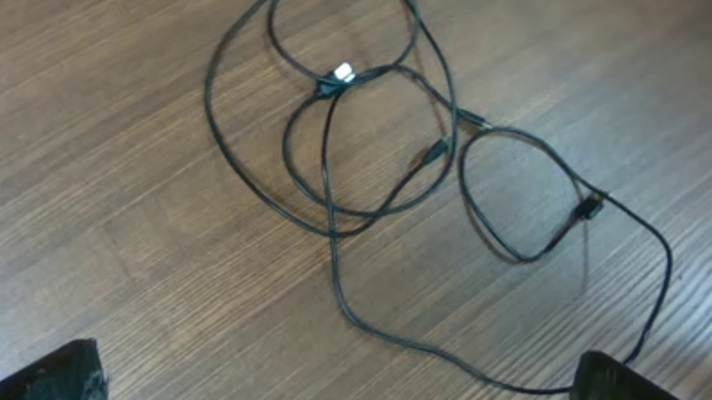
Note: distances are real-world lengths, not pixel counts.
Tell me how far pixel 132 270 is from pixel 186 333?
0.172 ft

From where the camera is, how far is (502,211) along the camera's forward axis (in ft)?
1.431

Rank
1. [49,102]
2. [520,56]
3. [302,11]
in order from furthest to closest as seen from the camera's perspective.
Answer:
[520,56] → [302,11] → [49,102]

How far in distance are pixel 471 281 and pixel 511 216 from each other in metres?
0.059

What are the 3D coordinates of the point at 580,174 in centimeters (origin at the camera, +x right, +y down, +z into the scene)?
(17.7, -2.1, 45.9)

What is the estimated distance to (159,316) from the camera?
36.7cm

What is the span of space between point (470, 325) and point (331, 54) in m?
0.222

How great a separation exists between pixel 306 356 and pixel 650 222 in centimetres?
29.1

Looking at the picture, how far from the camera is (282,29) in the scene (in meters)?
0.428

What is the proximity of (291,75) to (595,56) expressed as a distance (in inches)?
10.26

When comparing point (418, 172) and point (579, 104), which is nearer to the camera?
point (418, 172)

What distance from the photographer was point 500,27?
0.472 metres

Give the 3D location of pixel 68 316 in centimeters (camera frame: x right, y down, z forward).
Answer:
(-17.6, 7.1, 35.5)

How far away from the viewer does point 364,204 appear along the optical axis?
413mm

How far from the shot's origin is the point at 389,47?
44.5 centimetres

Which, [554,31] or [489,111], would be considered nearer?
[489,111]

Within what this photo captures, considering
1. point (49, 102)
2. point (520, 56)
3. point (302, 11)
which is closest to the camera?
point (49, 102)

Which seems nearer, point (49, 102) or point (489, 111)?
point (49, 102)

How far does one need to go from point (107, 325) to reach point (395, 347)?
0.185m

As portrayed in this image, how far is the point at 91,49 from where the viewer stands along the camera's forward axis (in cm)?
39.3

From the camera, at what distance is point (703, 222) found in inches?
18.70

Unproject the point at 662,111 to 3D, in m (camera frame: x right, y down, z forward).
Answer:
(0.261, -0.075, 0.491)

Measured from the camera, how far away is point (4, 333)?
0.345m
